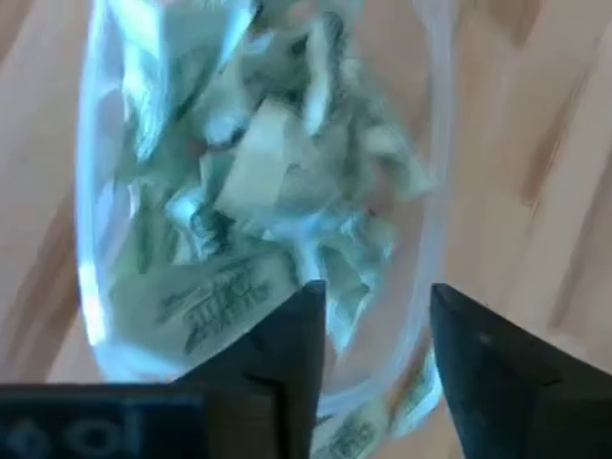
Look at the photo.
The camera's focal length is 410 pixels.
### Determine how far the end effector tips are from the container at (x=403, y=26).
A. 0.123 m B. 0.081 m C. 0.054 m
A

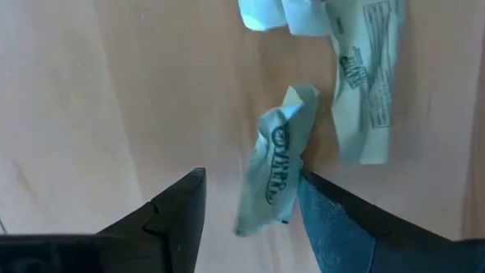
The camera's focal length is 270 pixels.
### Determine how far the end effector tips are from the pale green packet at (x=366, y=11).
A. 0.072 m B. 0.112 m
A

